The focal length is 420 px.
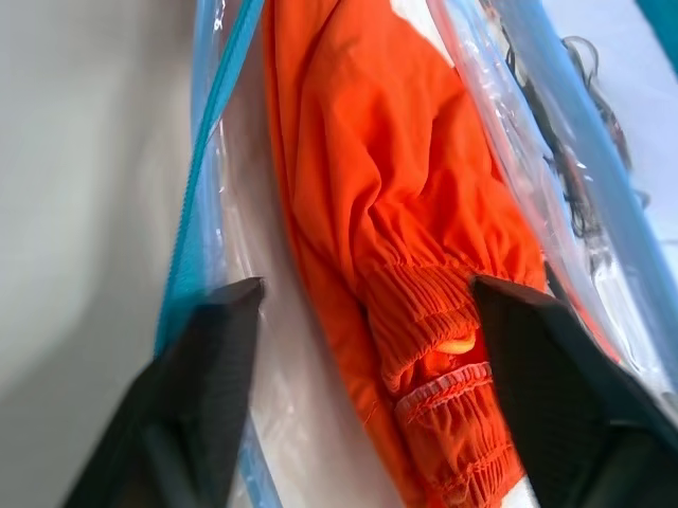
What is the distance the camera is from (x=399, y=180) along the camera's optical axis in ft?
0.41

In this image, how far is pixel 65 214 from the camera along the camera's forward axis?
110mm

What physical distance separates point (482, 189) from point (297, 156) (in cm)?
7.2

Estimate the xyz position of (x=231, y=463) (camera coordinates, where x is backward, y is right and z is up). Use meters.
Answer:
(-0.076, -0.019, -0.039)

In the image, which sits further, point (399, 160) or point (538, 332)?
point (399, 160)

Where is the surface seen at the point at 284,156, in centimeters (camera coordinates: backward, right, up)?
(-12.3, -1.4, 2.8)

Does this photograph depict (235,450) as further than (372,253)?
No

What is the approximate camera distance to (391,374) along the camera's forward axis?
103mm

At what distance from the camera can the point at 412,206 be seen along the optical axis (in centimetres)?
13.1

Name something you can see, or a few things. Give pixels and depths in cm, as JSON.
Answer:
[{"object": "bright orange wrinkled cloth", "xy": [392, 243], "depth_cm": 11.6}]

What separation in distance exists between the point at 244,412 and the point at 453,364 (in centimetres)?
5.3

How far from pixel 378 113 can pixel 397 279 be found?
2.13 inches

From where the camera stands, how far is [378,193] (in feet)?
0.40

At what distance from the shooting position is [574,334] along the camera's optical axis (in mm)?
70

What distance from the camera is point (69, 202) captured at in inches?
4.36

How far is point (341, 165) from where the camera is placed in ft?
0.38

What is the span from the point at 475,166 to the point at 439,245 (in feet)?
0.16

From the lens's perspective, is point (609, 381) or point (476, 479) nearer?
point (609, 381)
